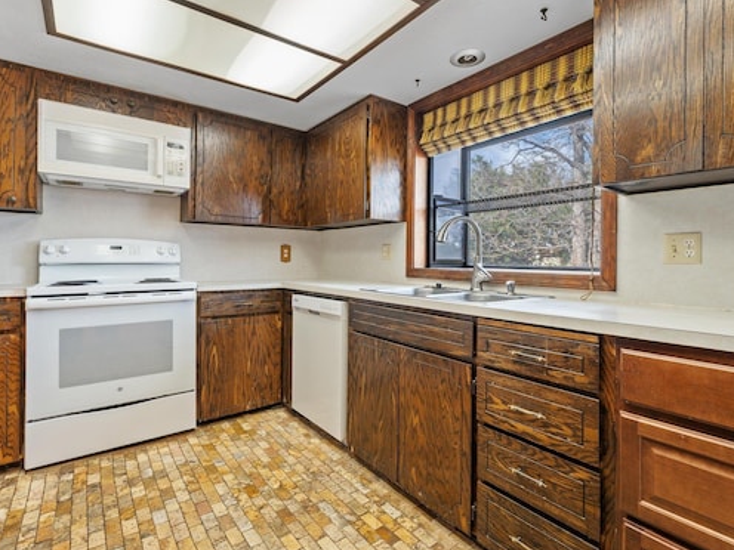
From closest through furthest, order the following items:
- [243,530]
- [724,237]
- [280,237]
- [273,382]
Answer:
[724,237], [243,530], [273,382], [280,237]

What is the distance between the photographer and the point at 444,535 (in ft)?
5.21

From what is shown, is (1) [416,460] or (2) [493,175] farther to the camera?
(2) [493,175]

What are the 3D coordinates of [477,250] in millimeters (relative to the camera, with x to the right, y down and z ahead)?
(572, -129, 2007)

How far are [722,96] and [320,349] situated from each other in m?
2.11

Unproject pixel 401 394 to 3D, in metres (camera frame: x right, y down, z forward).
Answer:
(0.16, 0.54, 1.81)

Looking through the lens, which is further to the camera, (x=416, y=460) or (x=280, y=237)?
(x=280, y=237)

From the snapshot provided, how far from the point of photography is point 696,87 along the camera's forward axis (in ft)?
3.62

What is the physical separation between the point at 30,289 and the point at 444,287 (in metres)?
2.20

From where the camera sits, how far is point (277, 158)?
3160 mm

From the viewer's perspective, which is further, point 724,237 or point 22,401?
point 22,401

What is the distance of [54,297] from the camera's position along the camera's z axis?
2174 mm

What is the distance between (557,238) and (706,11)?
1.04 metres

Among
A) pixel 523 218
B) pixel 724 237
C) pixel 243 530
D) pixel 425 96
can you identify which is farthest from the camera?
pixel 425 96

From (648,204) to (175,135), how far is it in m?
2.69

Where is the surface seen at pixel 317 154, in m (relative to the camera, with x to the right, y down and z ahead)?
(-0.38, -0.95, 3.11)

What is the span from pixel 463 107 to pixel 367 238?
1.20 m

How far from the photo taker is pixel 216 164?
2.88 m

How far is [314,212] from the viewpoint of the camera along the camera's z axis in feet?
10.3

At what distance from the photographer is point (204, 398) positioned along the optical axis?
8.77ft

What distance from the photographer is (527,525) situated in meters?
1.29

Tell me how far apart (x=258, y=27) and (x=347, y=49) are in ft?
1.37

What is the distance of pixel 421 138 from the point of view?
2575 millimetres
